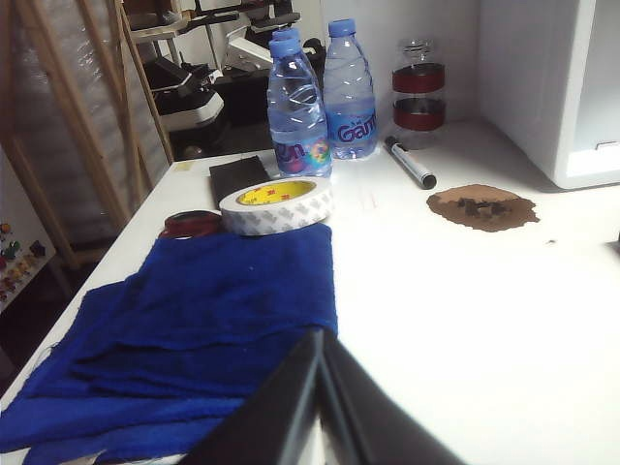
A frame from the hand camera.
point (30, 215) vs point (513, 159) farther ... point (30, 215)
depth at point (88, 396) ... 301 millimeters
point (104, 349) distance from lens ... 314 millimeters
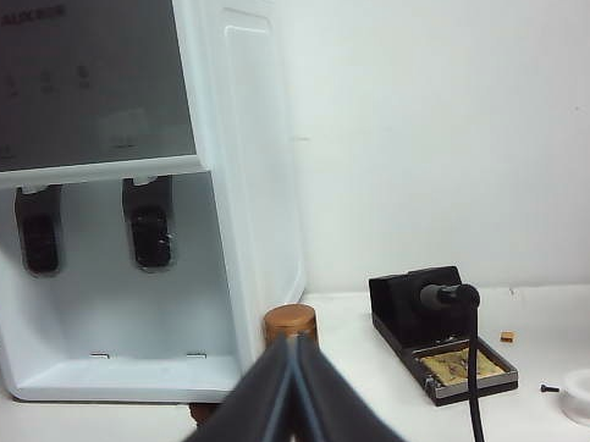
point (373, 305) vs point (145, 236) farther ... point (373, 305)
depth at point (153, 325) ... 521 millimeters
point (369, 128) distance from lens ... 642 millimeters
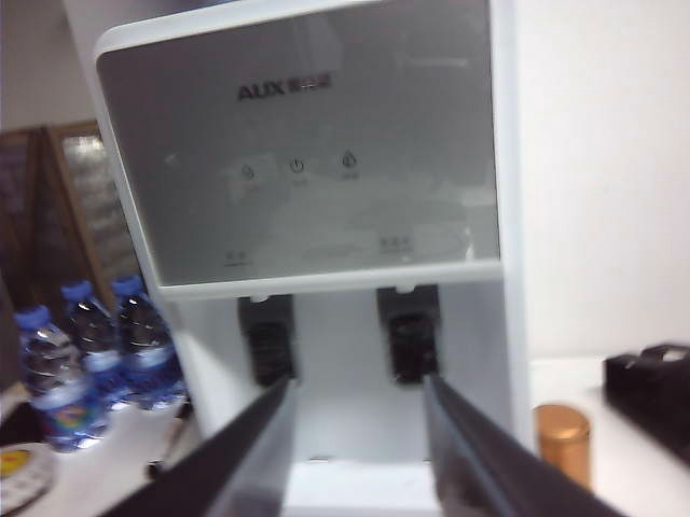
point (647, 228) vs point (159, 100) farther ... point (647, 228)
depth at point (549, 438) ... 385 millimeters
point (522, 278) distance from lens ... 289 millimeters
